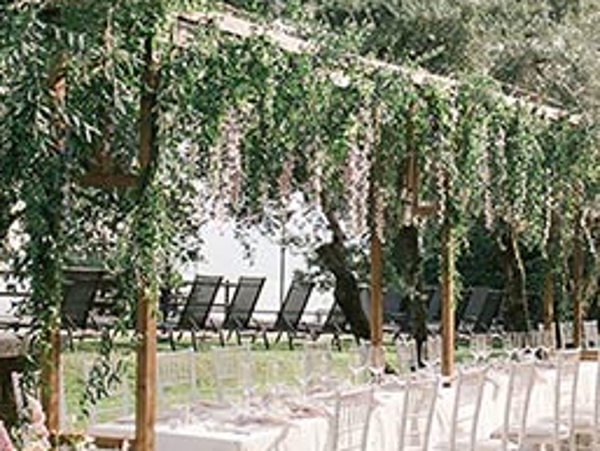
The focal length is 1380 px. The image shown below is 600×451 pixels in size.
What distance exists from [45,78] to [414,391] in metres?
2.60

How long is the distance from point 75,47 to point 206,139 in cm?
67

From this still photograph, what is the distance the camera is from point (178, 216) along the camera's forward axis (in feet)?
19.4

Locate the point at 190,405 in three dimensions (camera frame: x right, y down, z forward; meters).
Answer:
(-0.51, 0.86, 6.62)

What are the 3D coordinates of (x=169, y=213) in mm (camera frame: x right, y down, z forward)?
(-530, -45, 5805)

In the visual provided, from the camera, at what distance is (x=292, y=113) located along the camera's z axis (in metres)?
7.44

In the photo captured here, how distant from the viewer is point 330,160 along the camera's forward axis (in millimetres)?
8877

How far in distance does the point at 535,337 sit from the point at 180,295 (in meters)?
9.18

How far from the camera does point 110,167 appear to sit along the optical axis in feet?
18.8

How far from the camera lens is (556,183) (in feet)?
38.2

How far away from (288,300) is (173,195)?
1406 cm

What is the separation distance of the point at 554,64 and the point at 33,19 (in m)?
7.69

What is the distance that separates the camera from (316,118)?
26.1 ft

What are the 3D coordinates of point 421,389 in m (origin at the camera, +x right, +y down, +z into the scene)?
(0.63, 0.84, 7.06)

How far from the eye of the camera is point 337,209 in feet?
41.5

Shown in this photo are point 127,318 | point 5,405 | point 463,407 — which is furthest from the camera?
point 5,405

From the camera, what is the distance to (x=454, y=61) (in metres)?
13.6

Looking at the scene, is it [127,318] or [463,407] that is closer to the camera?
[127,318]

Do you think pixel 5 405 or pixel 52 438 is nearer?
pixel 52 438

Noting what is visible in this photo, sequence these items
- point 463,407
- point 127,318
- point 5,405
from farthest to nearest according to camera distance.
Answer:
1. point 5,405
2. point 463,407
3. point 127,318

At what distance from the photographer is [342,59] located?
7100mm

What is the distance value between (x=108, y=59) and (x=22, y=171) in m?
0.56
